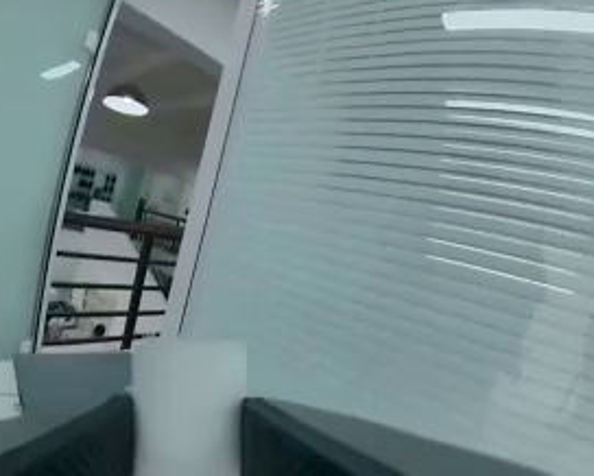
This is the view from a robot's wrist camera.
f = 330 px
1. Need depth of point x=119, y=470 from the camera. Measure in cm. Roughly is fine.
8 cm
2. Is point x=184, y=12 less than 500 cm away from where the picture was taken? Answer yes or no.
yes
3. I'd like the distance from the camera to point x=245, y=444. Measure in cm. Roughly is fine.
10 cm
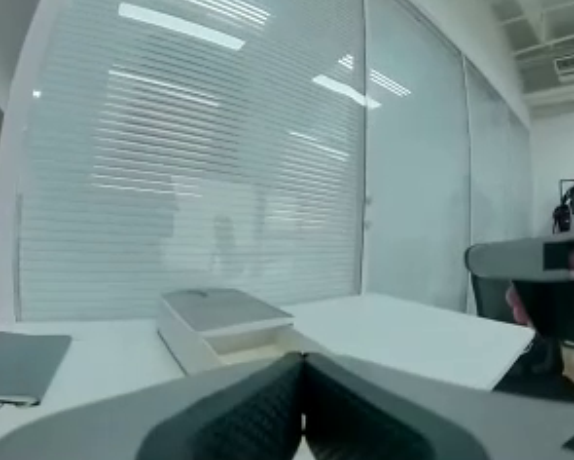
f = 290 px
4. Need depth of point x=156, y=151 from the camera. Measure in cm. Roughly is fine.
66 cm
5. Is point x=211, y=266 less than 130 cm away from where the picture was taken? Answer yes or no.
yes
6. I'd like the distance from the camera to point x=195, y=16. Measure in cm. Roughly is fine.
68 cm
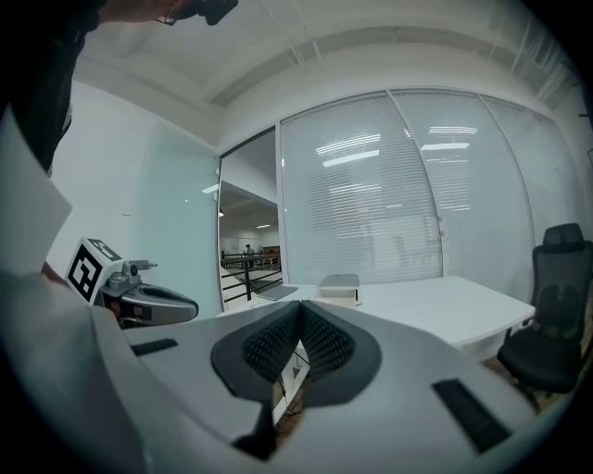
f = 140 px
7. Need depth of point x=213, y=184 from the camera. Measure in cm. Roughly is fine.
147 cm
8. Is point x=198, y=227 less than 55 cm away from where the picture was taken? Answer yes or no.
no
9. I'd like the distance from the camera to point x=190, y=256. Measure in cm. Roughly is fine.
114 cm
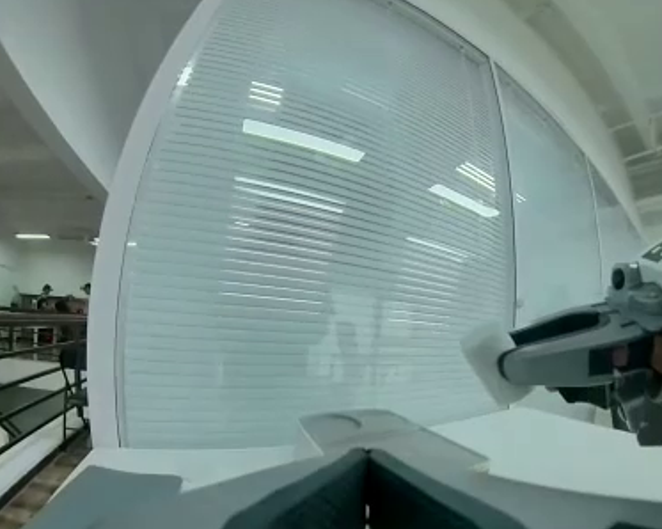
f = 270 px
10. Need depth of point x=267, y=258 from the camera. Measure in cm. Roughly is fine.
52 cm
11. Is point x=142, y=375 less than 20 cm away from where the picture was taken? Answer yes or no.
no
12. I'd like the distance from the camera to point x=556, y=281. Measure in cm. Roughly is fine.
91 cm
